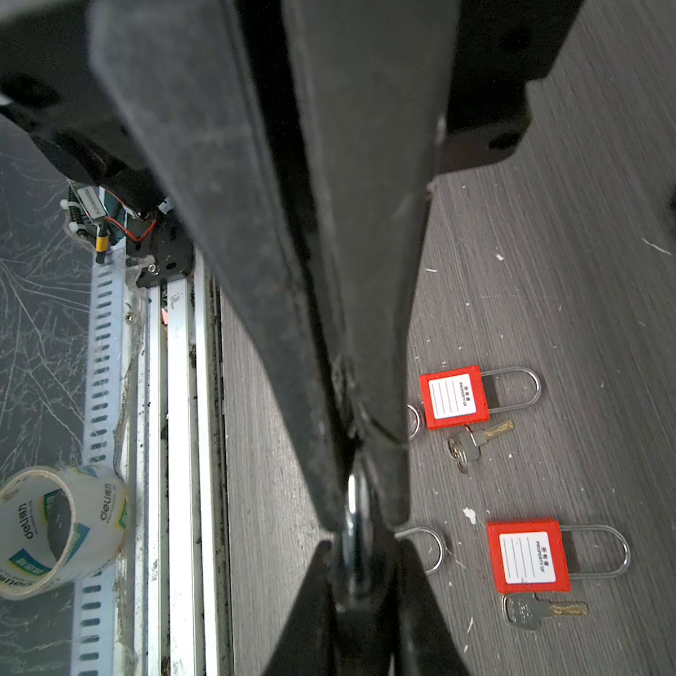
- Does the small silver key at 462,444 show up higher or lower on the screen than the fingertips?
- In the camera image, the small silver key at 462,444 appears higher than the fingertips.
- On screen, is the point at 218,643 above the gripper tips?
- No.
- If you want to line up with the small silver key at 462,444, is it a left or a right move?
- From what I can see, right.
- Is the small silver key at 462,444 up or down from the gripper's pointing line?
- You'd move down.
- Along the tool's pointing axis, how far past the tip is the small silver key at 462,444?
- Looks like 16.0cm.
